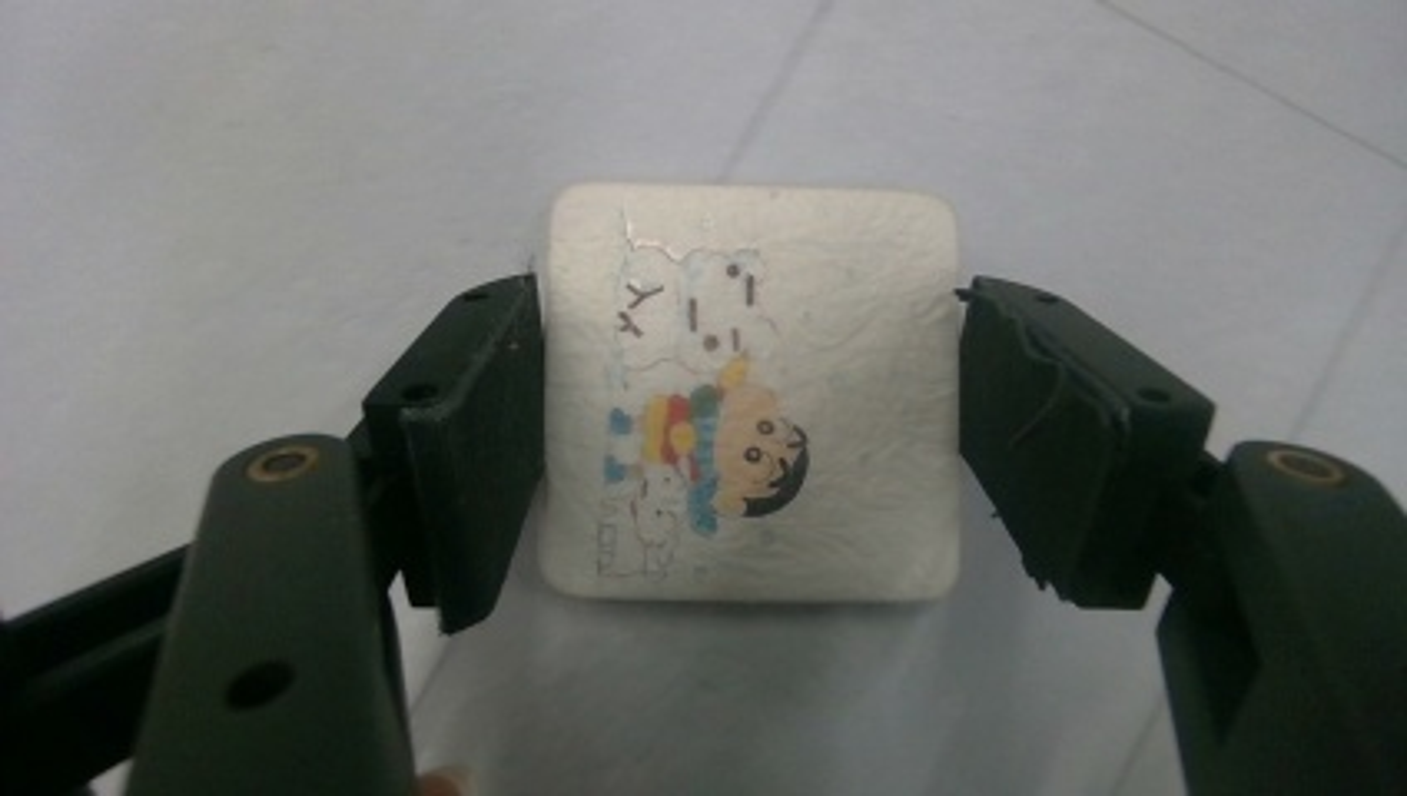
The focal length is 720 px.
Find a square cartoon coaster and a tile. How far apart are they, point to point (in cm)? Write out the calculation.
Square cartoon coaster: at (754, 313), depth: about 8.9 cm
Tile: at (1322, 51), depth: about 10.8 cm
Difference in the image plane: about 9.6 cm
Depth difference = 10.8 - 8.9 = 1.9 cm
Straight-line distance = sqrt(difference in the image plane^2 + depth difference^2) = sqrt(9.6^2 + 1.9^2) = 9.8 cm
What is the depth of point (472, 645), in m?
0.100
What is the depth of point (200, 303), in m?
0.102
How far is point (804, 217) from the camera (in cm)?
8.9
